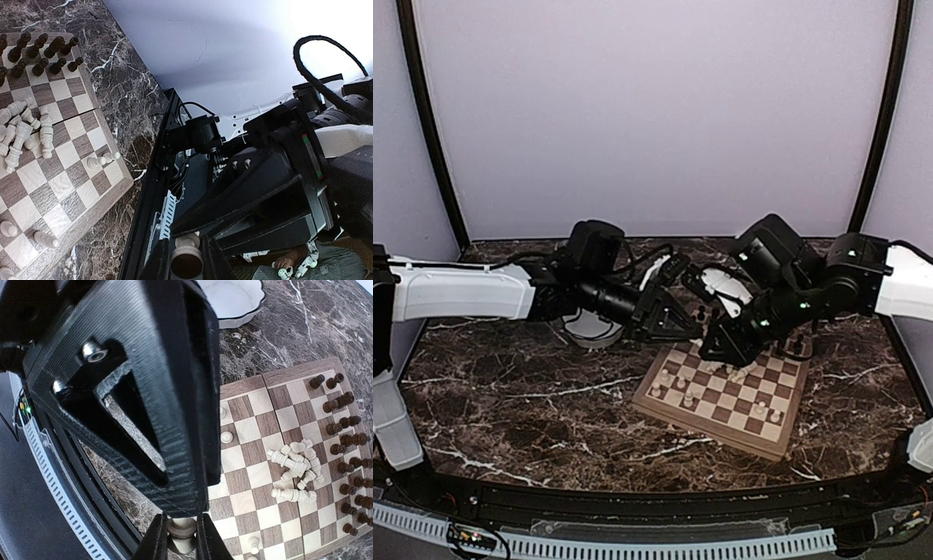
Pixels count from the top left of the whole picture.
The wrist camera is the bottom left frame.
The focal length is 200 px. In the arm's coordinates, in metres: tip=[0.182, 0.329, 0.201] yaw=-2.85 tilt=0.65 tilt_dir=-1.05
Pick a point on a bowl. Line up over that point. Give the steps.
Bowl: pixel (234, 302)
Going straight down, the gripper lands at: (205, 480)
Error right in the picture ≈ 0.065 m
Error up in the picture ≈ 0.295 m
Picture right, in the arm's axes = (cos(yaw), sin(yaw)) = (cos(-2.85), sin(-2.85)) = (-0.958, -0.287)
Picture up, in the arm's axes = (-sin(yaw), cos(yaw)) = (0.287, -0.958)
Move = error right × picture right + error up × picture up = 0.065 × (-0.958, -0.287) + 0.295 × (0.287, -0.958) = (0.022, -0.301) m
Target = tip + move = (0.182, 0.329) + (0.022, -0.301) = (0.204, 0.028) m
Distance to move = √(0.022² + (-0.301)²) = 0.302 m
Lined up to begin with (within 0.02 m)? 0.302 ≥ 0.02, so no
